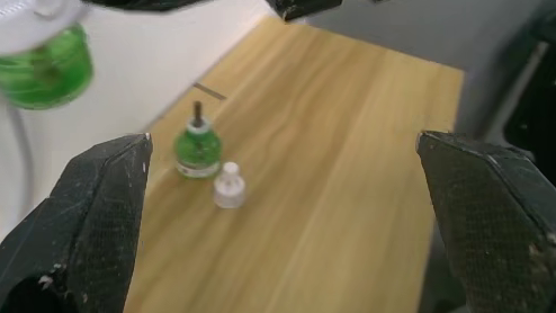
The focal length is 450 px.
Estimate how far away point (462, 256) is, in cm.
8.2
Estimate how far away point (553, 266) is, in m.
0.061
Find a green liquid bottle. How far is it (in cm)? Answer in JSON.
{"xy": [48, 75], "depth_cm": 19.0}
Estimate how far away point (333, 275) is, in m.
0.345
